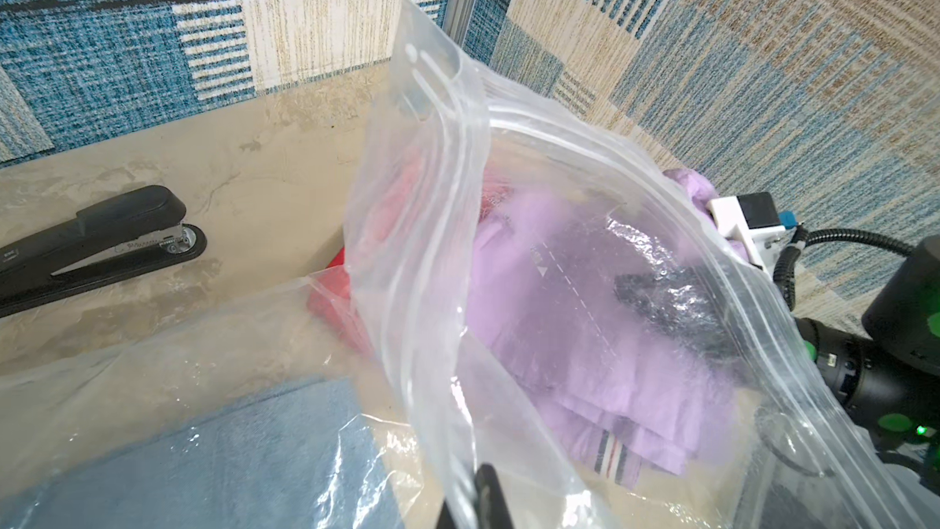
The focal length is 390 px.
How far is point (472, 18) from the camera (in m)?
0.690
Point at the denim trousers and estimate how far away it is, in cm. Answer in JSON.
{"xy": [209, 495], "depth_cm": 25.5}
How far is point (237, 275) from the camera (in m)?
0.380
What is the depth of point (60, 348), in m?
0.307
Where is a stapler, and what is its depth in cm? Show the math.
Position in the image: (83, 248)
Edges: (68, 220), (90, 290)
Apparent size = sqrt((90 - 68)**2 + (290 - 220)**2) = 73 px
True size ~ 6.1 cm
Distance = focal length * true size / apparent size = 390 * 6.1 / 73 = 32.6 cm
